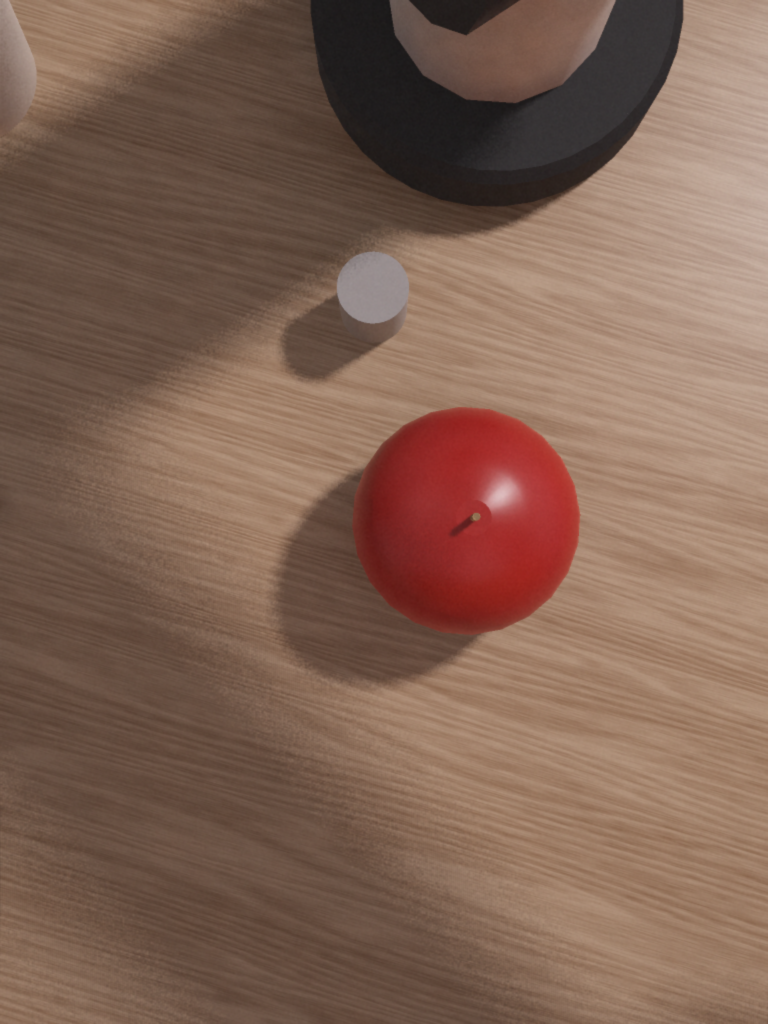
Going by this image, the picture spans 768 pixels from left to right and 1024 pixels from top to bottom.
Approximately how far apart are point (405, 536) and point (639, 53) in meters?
0.208

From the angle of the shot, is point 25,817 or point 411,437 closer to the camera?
point 411,437

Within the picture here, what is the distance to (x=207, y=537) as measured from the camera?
448mm

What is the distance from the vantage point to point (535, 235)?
1.484 ft

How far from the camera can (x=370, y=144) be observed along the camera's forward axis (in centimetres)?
43.2

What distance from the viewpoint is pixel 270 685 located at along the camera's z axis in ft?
1.461

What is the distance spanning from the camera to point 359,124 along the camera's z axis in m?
0.422

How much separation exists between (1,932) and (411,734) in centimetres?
18.2

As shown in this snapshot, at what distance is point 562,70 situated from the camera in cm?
40.5

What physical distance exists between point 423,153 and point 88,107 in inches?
5.69

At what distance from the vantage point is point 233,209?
45.2 centimetres

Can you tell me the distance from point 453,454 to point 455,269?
0.110 metres

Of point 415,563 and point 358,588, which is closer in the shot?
point 415,563

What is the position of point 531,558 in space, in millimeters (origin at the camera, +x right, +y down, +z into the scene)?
(50, 16, 376)

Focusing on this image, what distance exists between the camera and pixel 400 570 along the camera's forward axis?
0.381 m

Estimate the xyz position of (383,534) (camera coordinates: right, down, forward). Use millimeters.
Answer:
(0, 8, 382)

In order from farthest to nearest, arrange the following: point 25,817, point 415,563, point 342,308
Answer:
point 25,817, point 342,308, point 415,563
